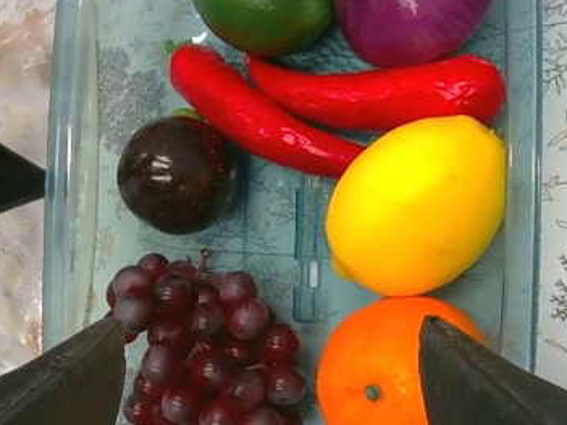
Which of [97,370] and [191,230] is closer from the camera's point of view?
[97,370]

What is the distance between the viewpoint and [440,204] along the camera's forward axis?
24.6 centimetres

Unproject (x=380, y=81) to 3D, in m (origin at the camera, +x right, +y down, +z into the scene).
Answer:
(0.044, -0.059, 0.291)

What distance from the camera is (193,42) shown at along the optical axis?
0.40 m

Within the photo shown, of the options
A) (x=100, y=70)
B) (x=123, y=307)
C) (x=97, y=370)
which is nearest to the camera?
(x=97, y=370)

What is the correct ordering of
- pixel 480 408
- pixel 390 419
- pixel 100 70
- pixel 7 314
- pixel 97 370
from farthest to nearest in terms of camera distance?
pixel 7 314 → pixel 100 70 → pixel 390 419 → pixel 97 370 → pixel 480 408

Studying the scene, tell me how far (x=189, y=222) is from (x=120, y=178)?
44mm

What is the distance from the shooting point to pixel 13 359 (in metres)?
0.47

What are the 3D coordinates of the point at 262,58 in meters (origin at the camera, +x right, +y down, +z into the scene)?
(-0.011, -0.081, 0.342)

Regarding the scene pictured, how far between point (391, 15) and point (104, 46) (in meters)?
0.24

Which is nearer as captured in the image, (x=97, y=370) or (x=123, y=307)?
(x=97, y=370)

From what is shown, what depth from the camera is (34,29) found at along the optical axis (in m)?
0.48

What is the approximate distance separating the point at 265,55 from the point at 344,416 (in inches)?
7.28

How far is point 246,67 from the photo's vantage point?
1.233 feet

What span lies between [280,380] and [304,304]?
47 millimetres

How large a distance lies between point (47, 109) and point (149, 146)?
18.0cm

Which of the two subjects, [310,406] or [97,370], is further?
[310,406]

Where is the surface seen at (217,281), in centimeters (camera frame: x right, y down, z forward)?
(-3.8, 4.0, 36.1)

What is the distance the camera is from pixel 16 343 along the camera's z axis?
1.544 feet

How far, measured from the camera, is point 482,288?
11.43 inches

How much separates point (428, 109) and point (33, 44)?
0.34m

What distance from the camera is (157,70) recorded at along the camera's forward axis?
0.41 metres

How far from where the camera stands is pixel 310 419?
0.34 metres
